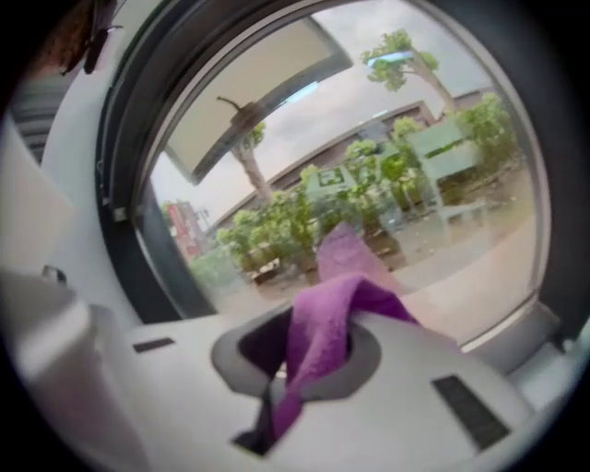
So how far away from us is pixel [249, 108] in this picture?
roughly 34.1 cm
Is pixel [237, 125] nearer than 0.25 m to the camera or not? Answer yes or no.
no
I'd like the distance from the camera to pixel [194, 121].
roughly 37.1 cm
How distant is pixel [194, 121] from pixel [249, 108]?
roughly 24.0 cm
